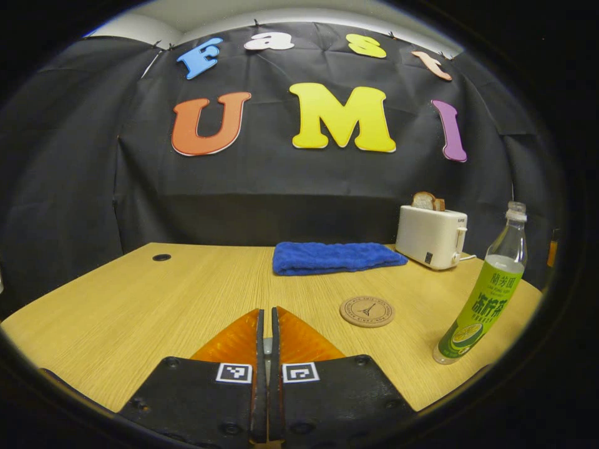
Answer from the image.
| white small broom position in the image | No white small broom in this image |
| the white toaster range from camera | 16 inches |
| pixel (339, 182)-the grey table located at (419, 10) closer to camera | Not in this picture |
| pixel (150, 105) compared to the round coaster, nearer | The round coaster |
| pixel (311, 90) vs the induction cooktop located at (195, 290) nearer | Not in this picture |
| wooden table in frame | 1 |
